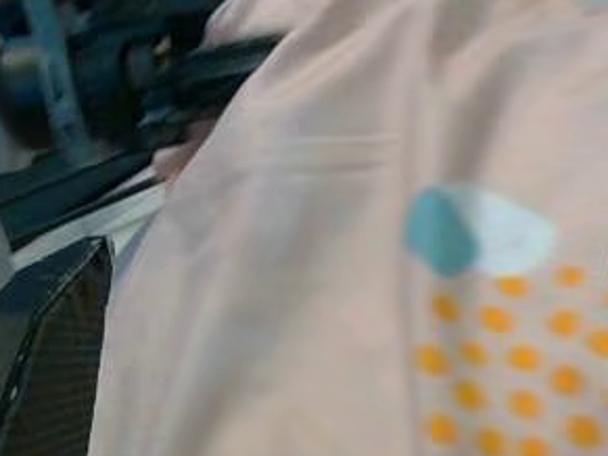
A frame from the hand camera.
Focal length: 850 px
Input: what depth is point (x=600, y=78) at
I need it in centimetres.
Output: Approximately 24.1 centimetres.
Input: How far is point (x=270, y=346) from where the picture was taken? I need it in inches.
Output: 8.6 inches, roughly.
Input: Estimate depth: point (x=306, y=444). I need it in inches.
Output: It's 7.8 inches away.
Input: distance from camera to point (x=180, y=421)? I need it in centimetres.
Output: About 21.5 centimetres.
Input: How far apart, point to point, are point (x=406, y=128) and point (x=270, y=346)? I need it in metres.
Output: Around 0.074 metres.
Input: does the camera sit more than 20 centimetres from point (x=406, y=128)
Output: yes
